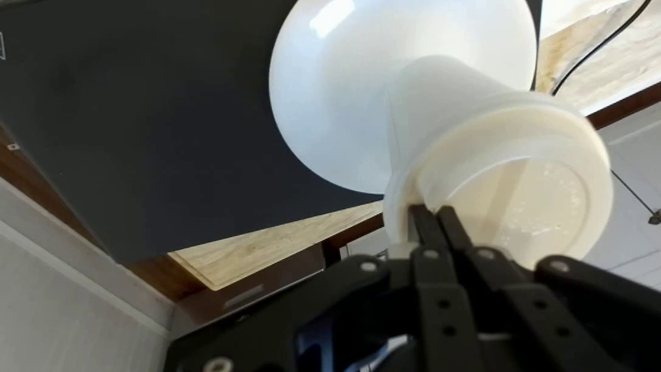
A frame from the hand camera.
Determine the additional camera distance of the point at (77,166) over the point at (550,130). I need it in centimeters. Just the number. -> 15.8
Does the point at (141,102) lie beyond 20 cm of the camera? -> yep
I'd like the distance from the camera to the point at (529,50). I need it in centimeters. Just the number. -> 27.8
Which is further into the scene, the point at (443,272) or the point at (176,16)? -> point at (176,16)
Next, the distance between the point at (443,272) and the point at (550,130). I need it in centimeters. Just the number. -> 7.6
